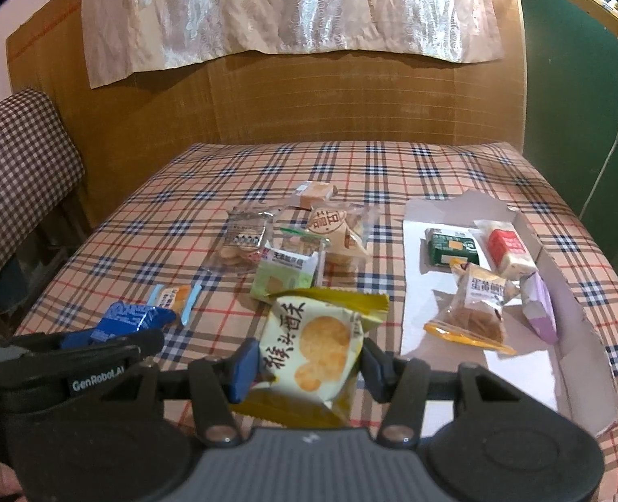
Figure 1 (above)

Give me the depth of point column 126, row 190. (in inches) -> 37.8 in.
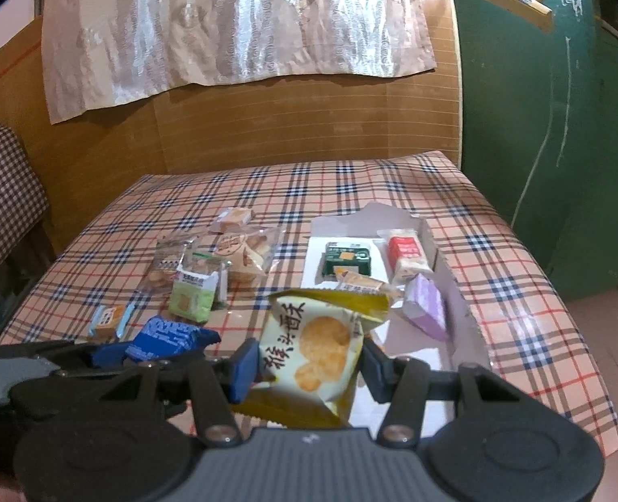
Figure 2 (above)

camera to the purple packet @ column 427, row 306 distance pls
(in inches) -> 10.7 in.
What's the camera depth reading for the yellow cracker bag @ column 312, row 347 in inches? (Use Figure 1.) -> 5.2 in.
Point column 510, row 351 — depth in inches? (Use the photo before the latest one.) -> 7.8 in.
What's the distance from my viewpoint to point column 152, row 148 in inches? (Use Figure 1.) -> 34.4 in.
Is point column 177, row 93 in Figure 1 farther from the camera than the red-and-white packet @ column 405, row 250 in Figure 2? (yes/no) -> Yes.
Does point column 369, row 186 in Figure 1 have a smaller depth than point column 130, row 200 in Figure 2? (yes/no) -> Yes.
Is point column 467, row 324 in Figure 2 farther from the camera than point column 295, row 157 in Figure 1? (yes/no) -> No.
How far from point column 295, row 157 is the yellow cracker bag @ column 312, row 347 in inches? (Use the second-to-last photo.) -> 20.9 in.
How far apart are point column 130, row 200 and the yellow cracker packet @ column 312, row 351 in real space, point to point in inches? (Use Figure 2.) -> 28.9 in.
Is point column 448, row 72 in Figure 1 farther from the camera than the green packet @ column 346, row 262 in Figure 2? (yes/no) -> Yes.
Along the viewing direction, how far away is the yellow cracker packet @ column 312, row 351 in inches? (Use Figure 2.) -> 5.1 in.
